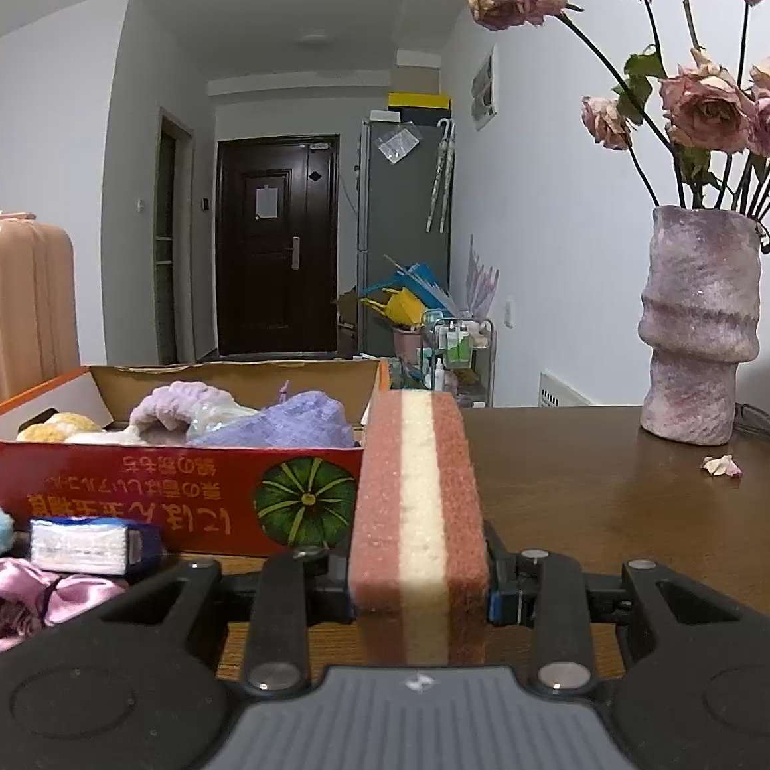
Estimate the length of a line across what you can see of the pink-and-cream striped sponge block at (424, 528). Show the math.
Actual span ≈ 2.9 cm
Endpoints: (353, 526), (483, 530)
Apparent span = √((483 − 353)² + (530 − 526)²) = 130 px
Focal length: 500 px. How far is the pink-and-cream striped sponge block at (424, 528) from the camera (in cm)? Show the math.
Depth = focal length × actual span / apparent span = 500 × 2.9 / 130 = 11.2 cm
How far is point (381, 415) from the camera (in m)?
0.154
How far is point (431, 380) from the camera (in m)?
2.075
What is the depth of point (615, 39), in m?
0.818
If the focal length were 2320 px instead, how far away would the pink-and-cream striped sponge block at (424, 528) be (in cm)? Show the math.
Depth = focal length × actual span / apparent span = 2320 × 2.9 / 130 = 51.8 cm
